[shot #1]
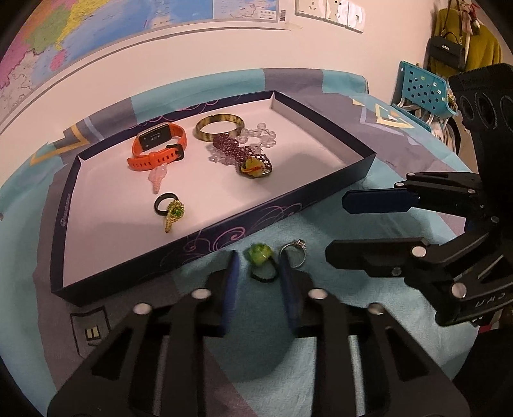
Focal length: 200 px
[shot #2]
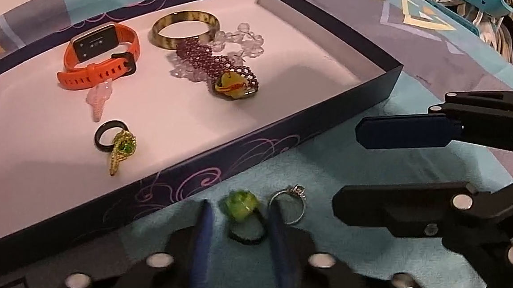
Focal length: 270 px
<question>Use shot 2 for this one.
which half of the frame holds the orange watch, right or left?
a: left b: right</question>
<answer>a</answer>
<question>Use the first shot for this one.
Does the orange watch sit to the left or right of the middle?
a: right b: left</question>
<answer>b</answer>
